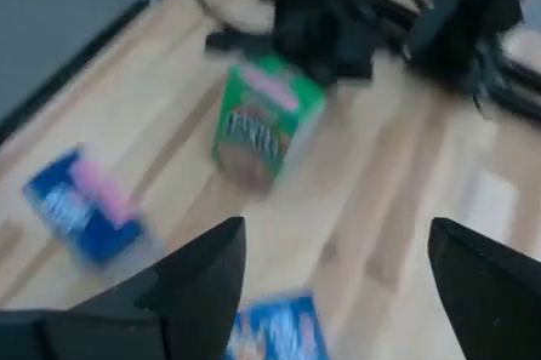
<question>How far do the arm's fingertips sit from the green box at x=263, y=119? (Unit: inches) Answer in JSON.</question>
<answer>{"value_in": 8.8}</answer>
